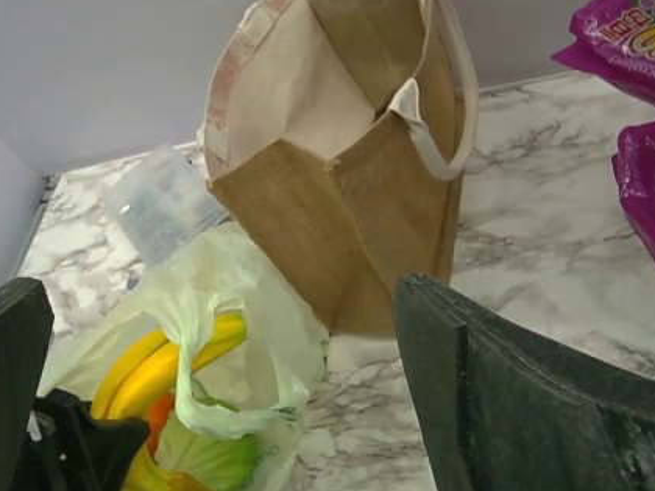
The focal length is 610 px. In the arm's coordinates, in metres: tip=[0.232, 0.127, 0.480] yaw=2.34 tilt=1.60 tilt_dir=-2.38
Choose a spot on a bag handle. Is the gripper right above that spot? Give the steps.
Bag handle: at (403, 105)
Going straight down, the gripper lands: below the picture
Offset right in the picture ≈ 0.040 m
Offset up in the picture ≈ 0.286 m
Picture right, in the arm's axes = (cos(yaw), sin(yaw)) = (cos(2.34), sin(2.34)) = (-0.696, 0.718)
Picture up, in the arm's axes = (-sin(yaw), cos(yaw)) = (-0.718, -0.696)
Move = offset right · picture right + offset up · picture up = 0.040 · (-0.696, 0.718) + 0.286 · (-0.718, -0.696) = (-0.233, -0.170) m
New position = tip + move = (0.232, 0.127) + (-0.233, -0.170) = (-0.001, -0.043) m
Length of the move = √((-0.233)² + (-0.170)²) = 0.288 m
Lined up (within 0.02 m)? 0.288 ≥ 0.02, so no
